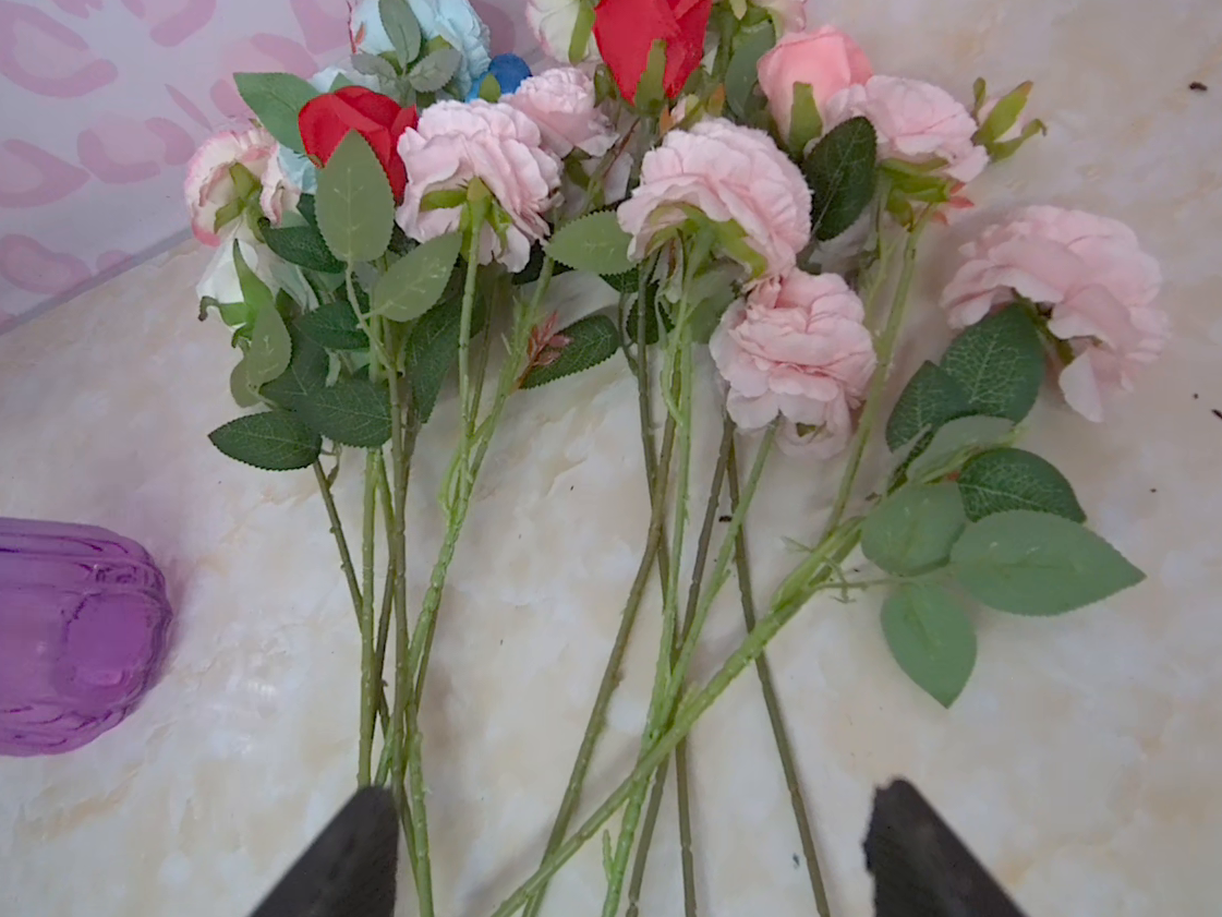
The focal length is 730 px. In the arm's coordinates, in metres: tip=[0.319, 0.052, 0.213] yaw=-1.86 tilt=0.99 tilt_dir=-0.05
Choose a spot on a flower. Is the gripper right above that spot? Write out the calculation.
Flower: at (796, 361)
Spot straight below the gripper: (809, 815)
Offset right in the image: about 0.019 m
Offset up in the image: about 0.147 m
Image right, in the arm's axes = (cos(yaw), sin(yaw)) = (cos(-1.86), sin(-1.86)) = (-0.285, -0.958)
Image up, in the arm's axes = (-sin(yaw), cos(yaw)) = (0.958, -0.285)
Move = offset right * image right + offset up * image up = 0.019 * (-0.285, -0.958) + 0.147 * (0.958, -0.285) = (0.135, -0.060) m
Target = tip + move = (0.319, 0.052) + (0.135, -0.060) = (0.454, -0.008) m
Distance to move = sqrt(0.135^2 + (-0.060)^2) = 0.148 m
Lined up (within 0.02 m)? 0.148 >= 0.02, so no
